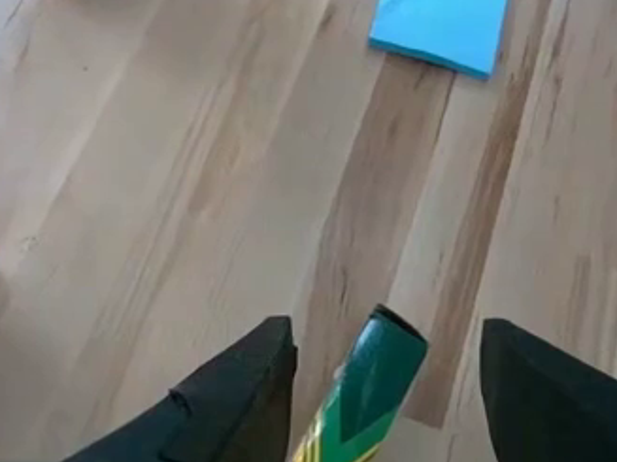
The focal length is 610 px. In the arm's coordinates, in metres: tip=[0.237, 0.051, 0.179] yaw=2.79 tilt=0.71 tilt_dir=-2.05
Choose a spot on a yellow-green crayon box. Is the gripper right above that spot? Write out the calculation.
Yellow-green crayon box: pixel (348, 445)
Going straight down, the gripper lands at: (333, 413)
Offset right in the image ≈ 0.006 m
Offset up in the image ≈ -0.012 m
Image right, in the arm's axes = (cos(yaw), sin(yaw)) = (cos(2.79), sin(2.79)) = (-0.939, 0.344)
Image up, in the arm's axes = (-sin(yaw), cos(yaw)) = (-0.344, -0.939)
Move = offset right × image right + offset up × image up = 0.006 × (-0.939, 0.344) + (-0.012) × (-0.344, -0.939) = (-0.002, 0.013) m
Goal = tip + move = (0.237, 0.051) + (-0.002, 0.013) = (0.235, 0.064) m
Length of the move = √((-0.002)² + 0.013²) = 0.013 m
Lined up (within 0.02 m)? 0.013 < 0.02, so yes
